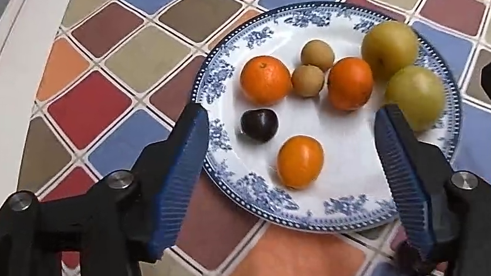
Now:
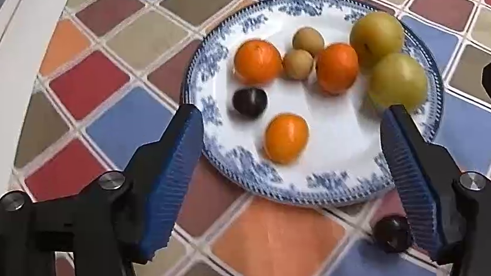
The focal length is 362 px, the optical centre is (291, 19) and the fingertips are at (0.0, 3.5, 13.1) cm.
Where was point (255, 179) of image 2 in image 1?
[269, 207]
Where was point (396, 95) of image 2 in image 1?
[413, 109]
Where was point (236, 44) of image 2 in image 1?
[241, 61]
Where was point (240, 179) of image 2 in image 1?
[253, 207]
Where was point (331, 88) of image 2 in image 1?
[344, 106]
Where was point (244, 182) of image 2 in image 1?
[257, 210]
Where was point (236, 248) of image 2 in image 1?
out of view
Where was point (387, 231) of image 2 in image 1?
[410, 254]
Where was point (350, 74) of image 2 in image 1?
[364, 89]
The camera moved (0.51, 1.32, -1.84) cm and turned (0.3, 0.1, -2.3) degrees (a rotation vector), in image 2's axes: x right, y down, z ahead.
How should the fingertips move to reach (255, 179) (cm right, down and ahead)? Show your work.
In image 1: (269, 207)
Lens distortion: too large to triangulate
Depth ≈ 23.1 cm
Right of the camera ≈ -2.5 cm
Down from the camera ≈ 11.0 cm
From the fingertips = (right, down, depth) - fingertips = (-2.5, 11.0, 23.1) - (0.0, 3.5, 13.1) = (-2.5, 7.5, 10.0) cm
Is that point where the fingertips would close? no
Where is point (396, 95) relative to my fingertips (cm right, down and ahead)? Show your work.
In image 1: (413, 109)
Lens distortion: too large to triangulate
Depth ≈ 25.9 cm
Right of the camera ≈ 7.8 cm
Down from the camera ≈ 5.7 cm
From the fingertips = (right, down, depth) - fingertips = (7.8, 5.7, 25.9) - (0.0, 3.5, 13.1) = (7.8, 2.2, 12.8) cm
Is that point where the fingertips would close? no
